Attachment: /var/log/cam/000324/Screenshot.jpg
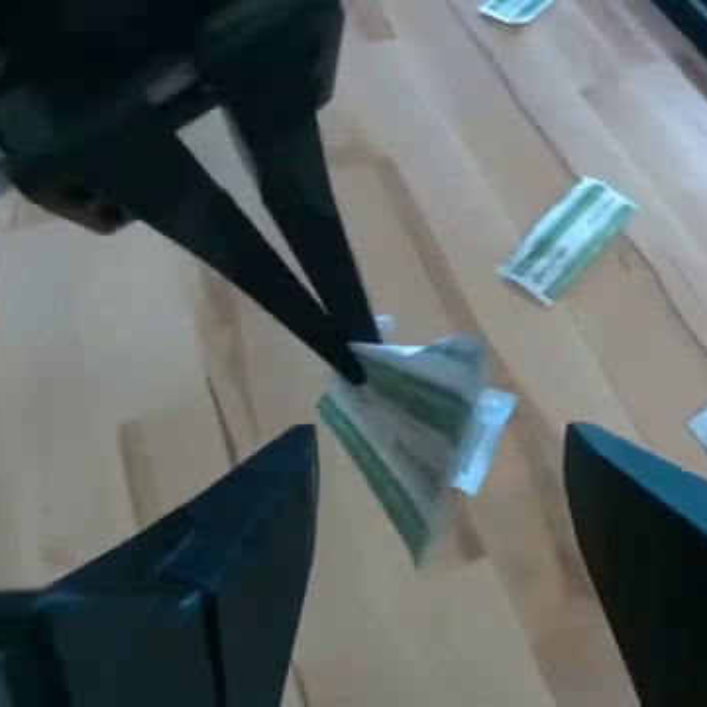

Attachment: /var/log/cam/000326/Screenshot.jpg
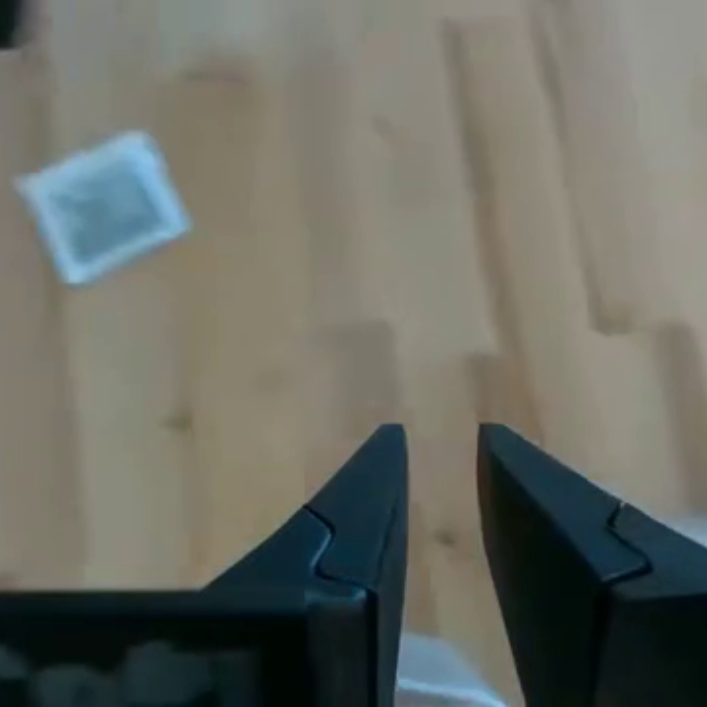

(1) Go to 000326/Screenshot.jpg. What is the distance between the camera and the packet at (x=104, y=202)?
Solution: Approx. 10.9 inches.
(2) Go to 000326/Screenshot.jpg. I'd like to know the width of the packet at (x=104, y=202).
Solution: Approx. 2.4 inches.
